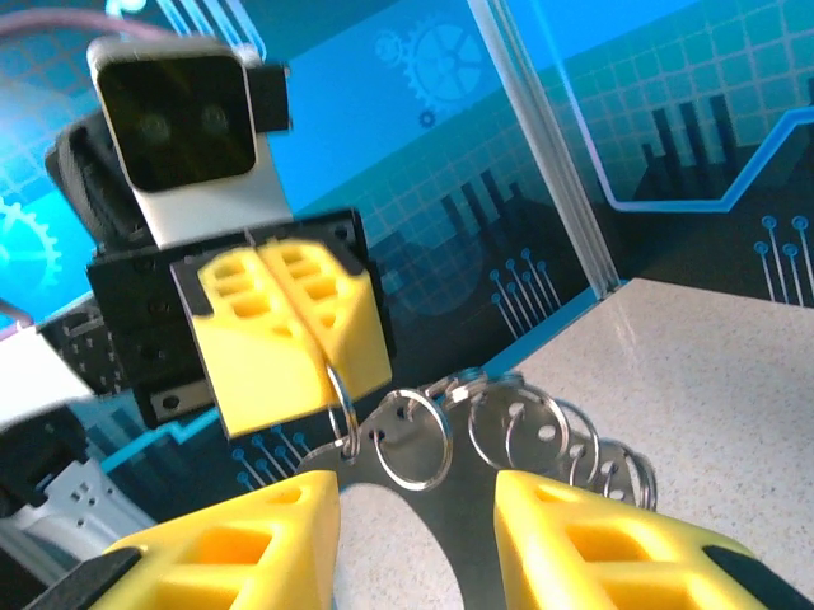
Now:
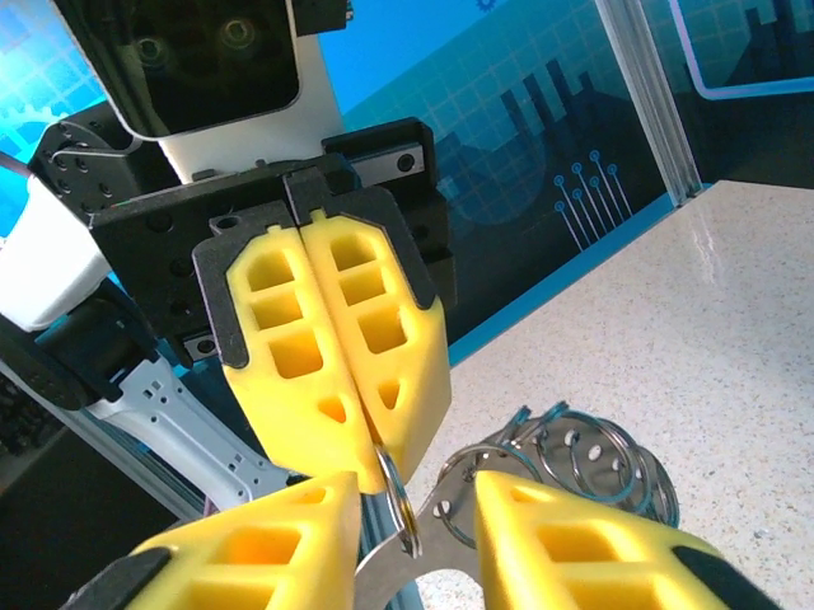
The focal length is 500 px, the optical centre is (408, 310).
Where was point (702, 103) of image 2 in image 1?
[614, 214]
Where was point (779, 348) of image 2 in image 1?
[688, 436]
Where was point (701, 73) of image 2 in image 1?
[611, 188]
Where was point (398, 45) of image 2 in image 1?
[348, 153]
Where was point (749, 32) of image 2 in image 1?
[646, 161]
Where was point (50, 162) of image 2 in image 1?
moved
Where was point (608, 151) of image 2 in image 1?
[537, 250]
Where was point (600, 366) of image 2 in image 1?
hidden
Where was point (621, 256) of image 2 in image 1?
[552, 345]
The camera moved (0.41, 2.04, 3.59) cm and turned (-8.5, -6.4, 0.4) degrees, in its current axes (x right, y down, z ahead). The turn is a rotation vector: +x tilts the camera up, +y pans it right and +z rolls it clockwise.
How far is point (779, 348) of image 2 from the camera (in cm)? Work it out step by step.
Match in image 1: (688, 436)
Lens distortion: small
Without the rotation = (688, 436) rotated by (8.5, 6.4, -0.4) degrees = (758, 363)
Shift in x = 758 − 779 = -21 px
Pixels from centre = 758 − 408 = 350 px
Depth = (focal length × move right − pixels from centre × move ahead) / shift = (500 × 0.41 − 350 × 3.59) / (-21) = (205 − 1256.5) / (-21) = -1051.5 / (-21) = 50.1 cm
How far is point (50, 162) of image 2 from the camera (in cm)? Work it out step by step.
Match in image 1: it moved, so can't triangulate
Estimated depth ≈ 24.5 cm
